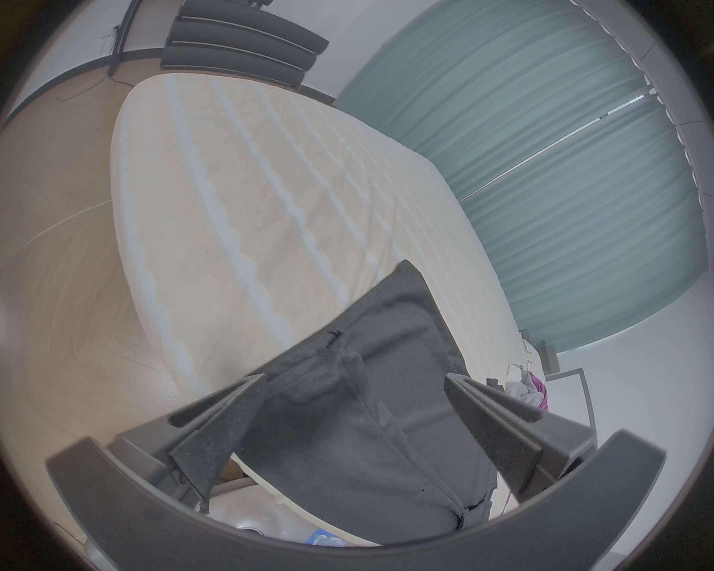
the spot at pixel (x=301, y=430) depth estimate:
12 cm
the spot at pixel (x=351, y=374) depth value:
15 cm
the spot at pixel (x=517, y=160) minus the spot at pixel (x=378, y=347) depth:
78 cm
the spot at pixel (x=294, y=216) distance from lens:
19 cm
estimated depth of the spot at pixel (x=376, y=419):
16 cm
Euclidean distance the spot at pixel (x=351, y=374) to the spot at pixel (x=378, y=347):
5 cm
camera-to-spot at pixel (x=348, y=348) distance:
17 cm
